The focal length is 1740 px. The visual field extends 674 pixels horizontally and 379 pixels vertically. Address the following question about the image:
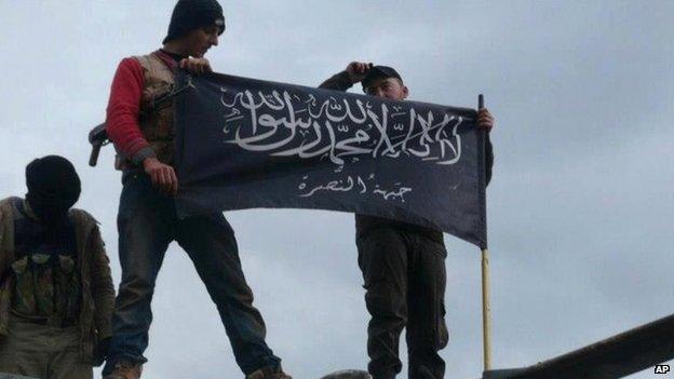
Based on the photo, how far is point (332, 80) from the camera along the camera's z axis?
419 inches

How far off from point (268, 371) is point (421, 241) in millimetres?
1440

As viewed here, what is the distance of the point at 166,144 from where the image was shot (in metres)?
9.65

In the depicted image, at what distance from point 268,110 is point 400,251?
1.20 meters

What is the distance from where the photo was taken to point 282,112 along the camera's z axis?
10320 millimetres

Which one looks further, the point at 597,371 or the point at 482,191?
the point at 482,191

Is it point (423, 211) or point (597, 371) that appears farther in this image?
point (423, 211)

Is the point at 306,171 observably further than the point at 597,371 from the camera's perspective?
Yes

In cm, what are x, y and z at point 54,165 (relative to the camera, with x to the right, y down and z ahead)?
(-151, -13, 933)

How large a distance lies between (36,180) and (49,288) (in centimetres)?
59

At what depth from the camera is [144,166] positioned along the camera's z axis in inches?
360

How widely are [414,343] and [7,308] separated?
2317mm

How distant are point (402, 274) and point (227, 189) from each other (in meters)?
1.10

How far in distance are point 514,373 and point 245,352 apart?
59.4 inches

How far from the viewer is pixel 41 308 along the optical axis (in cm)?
910

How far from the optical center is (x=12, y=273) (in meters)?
9.12

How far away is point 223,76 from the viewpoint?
10156 millimetres

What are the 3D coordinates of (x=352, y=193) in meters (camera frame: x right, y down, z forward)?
(0.09, 0.03, 10.27)

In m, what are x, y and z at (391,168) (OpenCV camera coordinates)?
(0.33, -0.12, 10.51)

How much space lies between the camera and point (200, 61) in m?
9.75

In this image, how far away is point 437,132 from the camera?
1075cm
